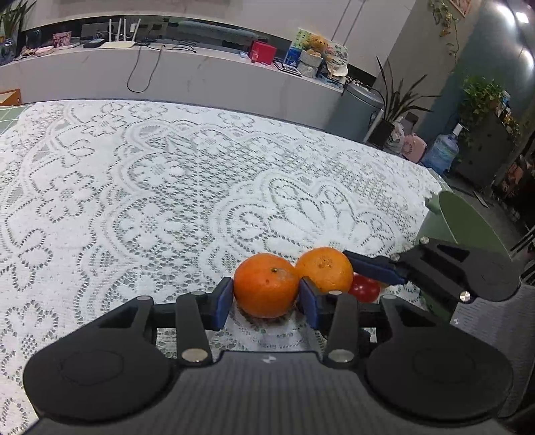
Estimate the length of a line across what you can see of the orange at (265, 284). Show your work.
Physical size ≈ 4.0 cm
Edge pixels: (262, 317), (268, 253)
Size in the image = √((268 - 262)² + (317 - 253)²) = 64 px
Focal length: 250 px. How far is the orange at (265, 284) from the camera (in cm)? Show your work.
Distance from the camera = focal length × physical size / size in the image = 250 × 4.0 / 64 = 15.6 cm
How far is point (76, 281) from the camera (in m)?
0.135
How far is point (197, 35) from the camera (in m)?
1.200
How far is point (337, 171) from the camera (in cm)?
36.0
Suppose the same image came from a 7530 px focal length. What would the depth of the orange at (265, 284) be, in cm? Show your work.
Distance from the camera = focal length × physical size / size in the image = 7530 × 4.0 / 64 = 470.6 cm
